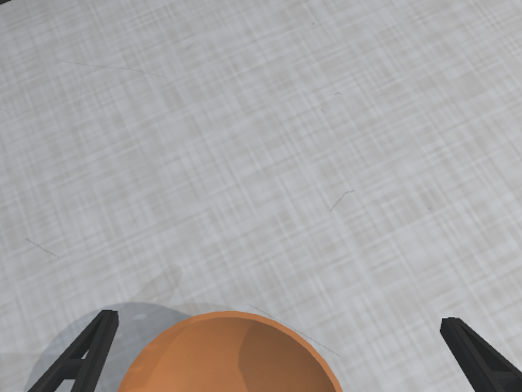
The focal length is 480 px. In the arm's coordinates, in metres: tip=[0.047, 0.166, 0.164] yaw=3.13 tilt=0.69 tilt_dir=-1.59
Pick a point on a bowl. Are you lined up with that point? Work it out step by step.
Bowl: at (230, 388)
Spot straight below the gripper: (256, 330)
Error right in the picture ≈ -0.014 m
Error up in the picture ≈ -0.029 m
Picture right, in the arm's axes = (cos(yaw), sin(yaw)) = (cos(3.13), sin(3.13)) = (-1.000, 0.012)
Picture up, in the arm's axes = (-sin(yaw), cos(yaw)) = (-0.012, -1.000)
Move = error right * picture right + error up * picture up = -0.014 * (-1.000, 0.012) + (-0.029) * (-0.012, -1.000) = (0.014, 0.029) m
Goal = tip + move = (0.047, 0.166) + (0.014, 0.029) = (0.061, 0.195) m
Distance to move = sqrt(0.014^2 + 0.029^2) = 0.032 m
Lined up (within 0.02 m)? 0.032 >= 0.02, so no
